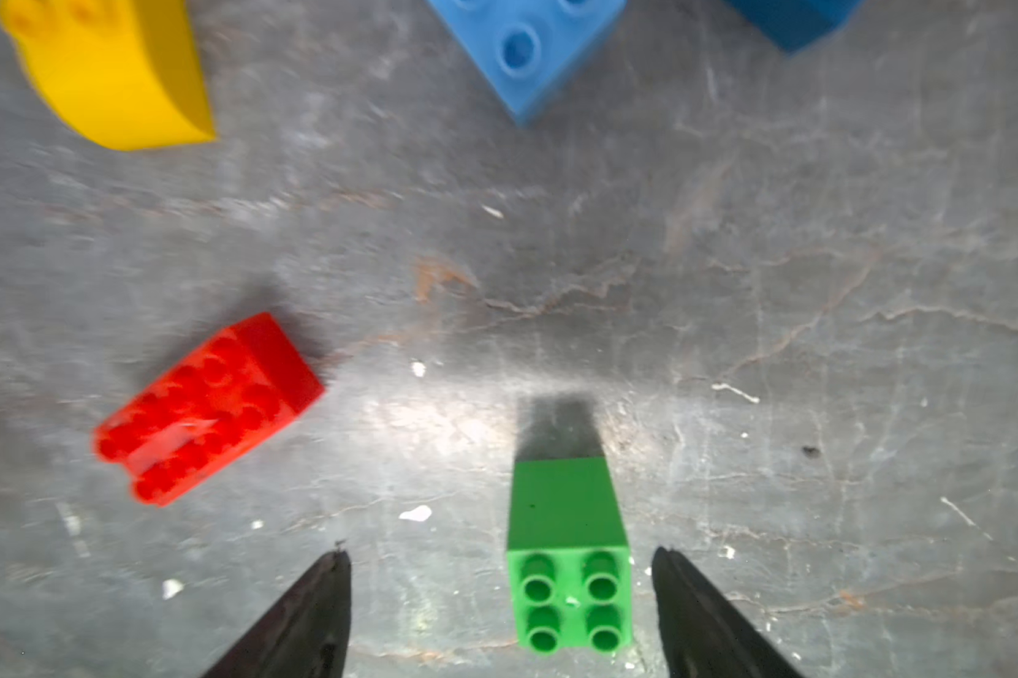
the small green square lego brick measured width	0.03 m
